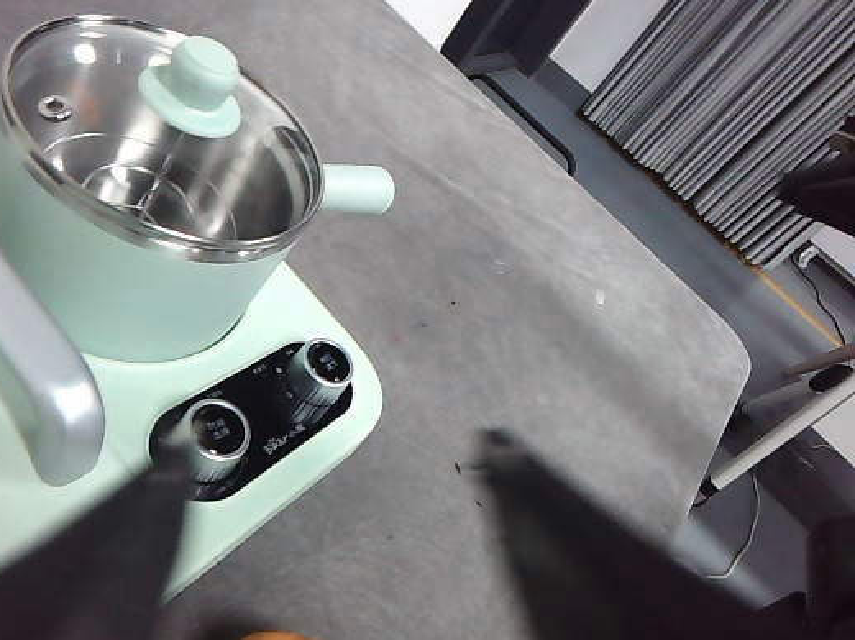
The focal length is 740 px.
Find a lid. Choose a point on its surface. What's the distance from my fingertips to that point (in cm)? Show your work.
Where the fingertips would meet: at (348, 455), depth ≈ 12.3 cm
Lid: at (138, 118), depth ≈ 35.9 cm
Ahead = object depth - fingertip depth = 35.9 - 12.3 = 23.6 cm
Right of the fingertips ≈ -9.9 cm
Down from the fingertips ≈ -10.5 cm
Total distance = √(ahead² + right² + down²) = √(23.6² + (-9.9)² + (-10.5)²) = 27.7 cm
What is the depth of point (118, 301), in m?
0.334
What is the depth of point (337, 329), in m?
0.461
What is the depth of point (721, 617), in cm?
7.2
